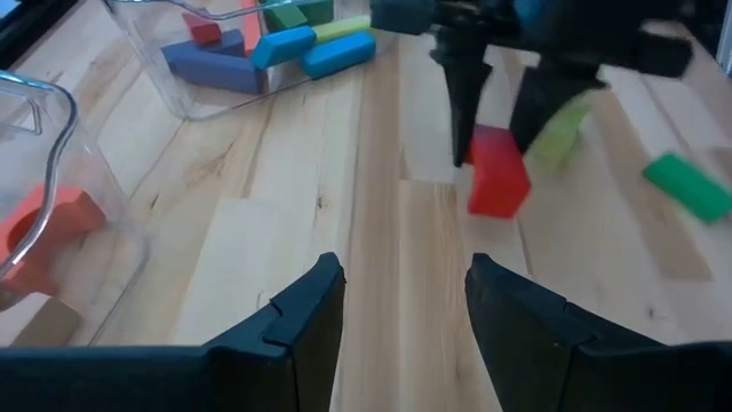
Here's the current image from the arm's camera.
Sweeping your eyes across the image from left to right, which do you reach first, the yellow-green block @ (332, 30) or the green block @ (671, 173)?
the yellow-green block
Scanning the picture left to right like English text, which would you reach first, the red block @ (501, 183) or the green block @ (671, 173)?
the red block
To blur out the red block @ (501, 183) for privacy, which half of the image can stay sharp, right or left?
left
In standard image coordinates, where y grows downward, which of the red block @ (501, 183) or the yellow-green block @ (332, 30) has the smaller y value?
the yellow-green block
